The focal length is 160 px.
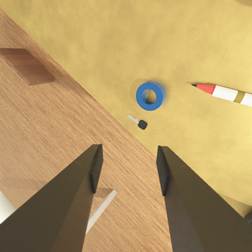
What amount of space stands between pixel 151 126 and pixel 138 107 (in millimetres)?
54

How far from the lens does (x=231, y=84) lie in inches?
10.56

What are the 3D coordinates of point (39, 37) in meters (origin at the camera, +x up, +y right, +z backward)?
(0.245, -0.239, -0.442)

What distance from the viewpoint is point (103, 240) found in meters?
2.084

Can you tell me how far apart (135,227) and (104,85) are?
169.4cm

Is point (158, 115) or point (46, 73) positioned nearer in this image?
point (158, 115)

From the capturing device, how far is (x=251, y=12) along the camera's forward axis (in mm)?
227

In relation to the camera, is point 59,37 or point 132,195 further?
point 132,195

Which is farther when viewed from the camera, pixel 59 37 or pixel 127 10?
pixel 59 37

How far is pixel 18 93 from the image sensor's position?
1.800 meters

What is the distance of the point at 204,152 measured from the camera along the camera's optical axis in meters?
0.333

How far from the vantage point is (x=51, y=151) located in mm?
1917

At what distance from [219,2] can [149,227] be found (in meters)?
1.738

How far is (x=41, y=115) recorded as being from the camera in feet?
5.699

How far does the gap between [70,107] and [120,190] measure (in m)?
0.918

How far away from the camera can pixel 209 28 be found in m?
0.256

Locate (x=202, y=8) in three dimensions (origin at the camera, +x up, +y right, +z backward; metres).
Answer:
(0.185, 0.120, -0.251)
